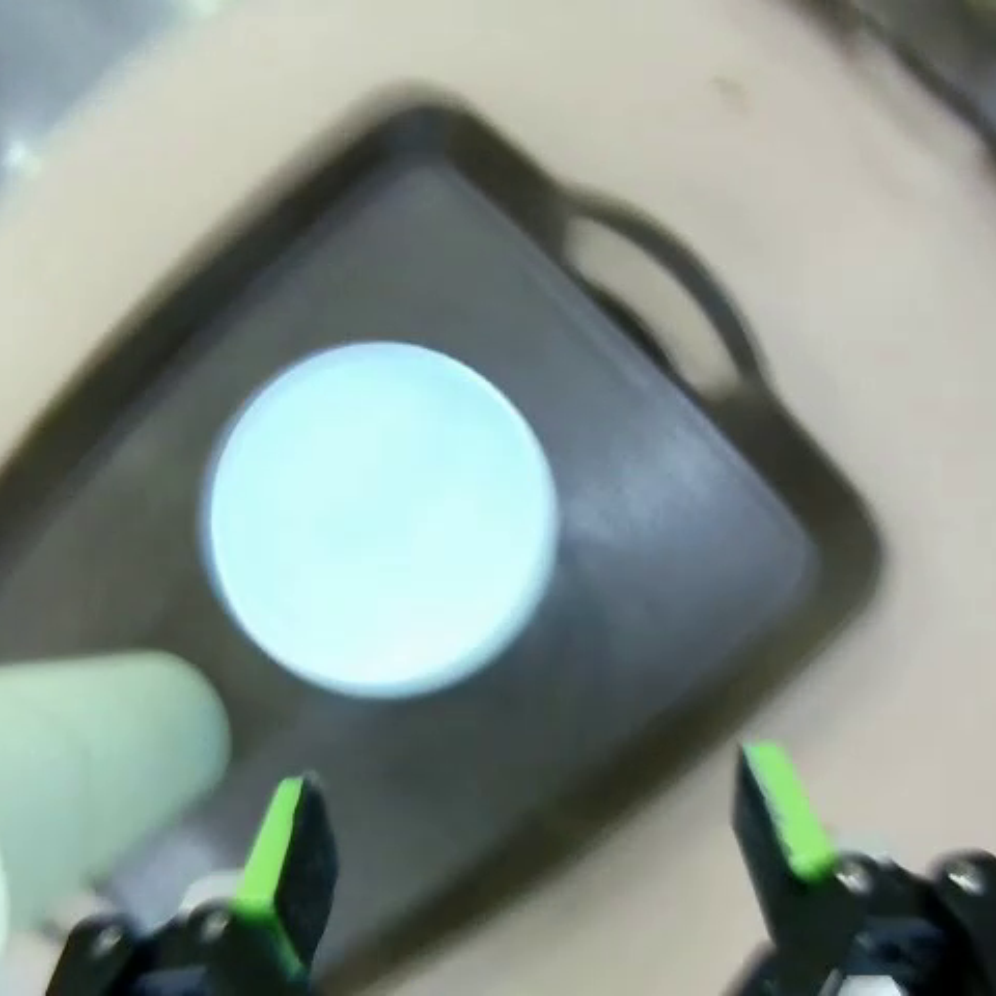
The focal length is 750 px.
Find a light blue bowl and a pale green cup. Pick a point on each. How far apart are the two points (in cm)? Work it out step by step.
Light blue bowl: pixel (378, 517), depth: about 24.6 cm
Pale green cup: pixel (3, 797), depth: about 14.9 cm
Difference in the image plane: about 10.8 cm
Depth difference = 24.6 - 14.9 = 9.7 cm
Straight-line distance = sqrt(difference in the image plane^2 + depth difference^2) = sqrt(10.8^2 + 9.7^2) = 14.5 cm
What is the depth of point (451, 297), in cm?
28.7
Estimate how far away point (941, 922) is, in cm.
7.9
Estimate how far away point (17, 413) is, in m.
0.31
